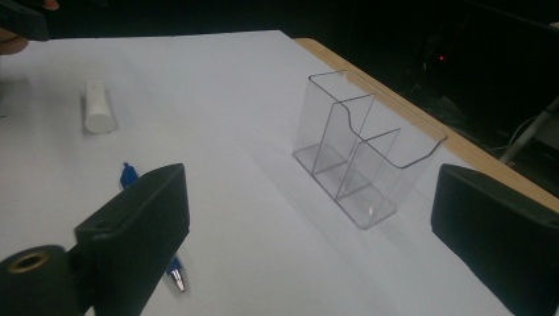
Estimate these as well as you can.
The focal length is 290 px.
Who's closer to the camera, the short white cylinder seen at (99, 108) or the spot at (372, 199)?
The spot at (372, 199)
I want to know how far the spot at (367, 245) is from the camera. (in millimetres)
269 mm
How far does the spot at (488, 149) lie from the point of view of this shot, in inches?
65.4 in
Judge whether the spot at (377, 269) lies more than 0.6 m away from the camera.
No
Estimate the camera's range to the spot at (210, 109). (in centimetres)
39.2 cm
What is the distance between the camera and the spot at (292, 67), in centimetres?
53.7 cm
